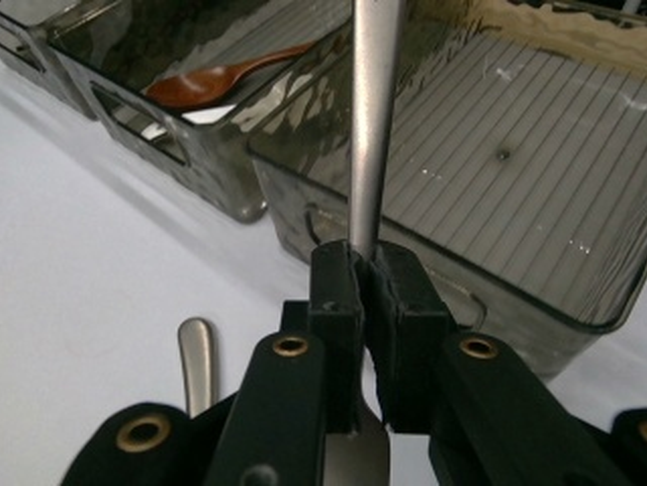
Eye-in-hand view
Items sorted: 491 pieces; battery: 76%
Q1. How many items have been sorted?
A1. 491 pieces

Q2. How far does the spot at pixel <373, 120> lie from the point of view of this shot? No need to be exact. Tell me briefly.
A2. That's 8cm.

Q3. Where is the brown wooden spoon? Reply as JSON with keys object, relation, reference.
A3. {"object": "brown wooden spoon", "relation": "in", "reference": "clear grey bin"}

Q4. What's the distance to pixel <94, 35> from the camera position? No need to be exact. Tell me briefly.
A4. Estimated at 30cm.

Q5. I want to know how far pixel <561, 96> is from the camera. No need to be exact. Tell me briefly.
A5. That's 29cm.

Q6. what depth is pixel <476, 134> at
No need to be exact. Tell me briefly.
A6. Roughly 28cm from the viewpoint.

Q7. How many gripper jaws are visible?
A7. There are two gripper jaws.

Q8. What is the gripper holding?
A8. a metal utensil

